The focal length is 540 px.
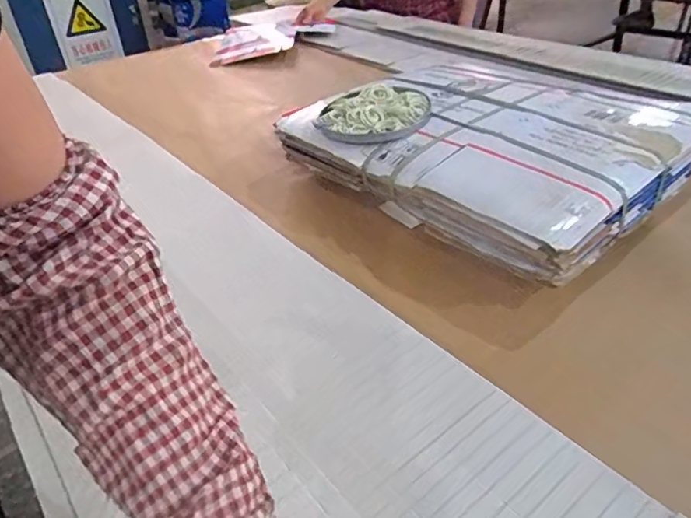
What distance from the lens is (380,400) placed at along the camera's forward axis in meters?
0.521

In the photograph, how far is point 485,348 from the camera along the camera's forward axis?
58.2cm

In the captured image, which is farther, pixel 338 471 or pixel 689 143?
pixel 689 143

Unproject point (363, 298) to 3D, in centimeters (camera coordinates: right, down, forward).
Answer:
(2.2, 4.7, 63.9)

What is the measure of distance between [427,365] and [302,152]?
0.435 meters

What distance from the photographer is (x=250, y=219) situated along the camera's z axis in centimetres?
80.5

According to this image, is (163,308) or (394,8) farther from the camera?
(394,8)

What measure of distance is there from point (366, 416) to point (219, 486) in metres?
0.243

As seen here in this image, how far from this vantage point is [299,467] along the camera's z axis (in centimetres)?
44.5

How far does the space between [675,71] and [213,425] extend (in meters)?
1.209

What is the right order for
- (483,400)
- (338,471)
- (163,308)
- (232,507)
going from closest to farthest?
(232,507), (163,308), (338,471), (483,400)

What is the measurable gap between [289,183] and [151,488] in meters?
0.693

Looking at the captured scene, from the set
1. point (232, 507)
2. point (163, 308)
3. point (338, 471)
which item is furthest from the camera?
point (338, 471)

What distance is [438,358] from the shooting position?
0.553 meters

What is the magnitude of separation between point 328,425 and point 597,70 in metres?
1.037

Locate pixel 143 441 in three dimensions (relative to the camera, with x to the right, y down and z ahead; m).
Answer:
(-0.107, 0.097, 0.285)

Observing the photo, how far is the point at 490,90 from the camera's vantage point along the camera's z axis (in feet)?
2.797

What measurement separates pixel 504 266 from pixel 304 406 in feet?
0.937

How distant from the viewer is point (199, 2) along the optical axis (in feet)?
7.902

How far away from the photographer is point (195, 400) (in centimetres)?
30.9

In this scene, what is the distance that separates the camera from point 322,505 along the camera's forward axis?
419 millimetres

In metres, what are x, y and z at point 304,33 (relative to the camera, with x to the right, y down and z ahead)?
(-0.116, -0.645, 1.533)

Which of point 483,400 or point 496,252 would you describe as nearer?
point 483,400
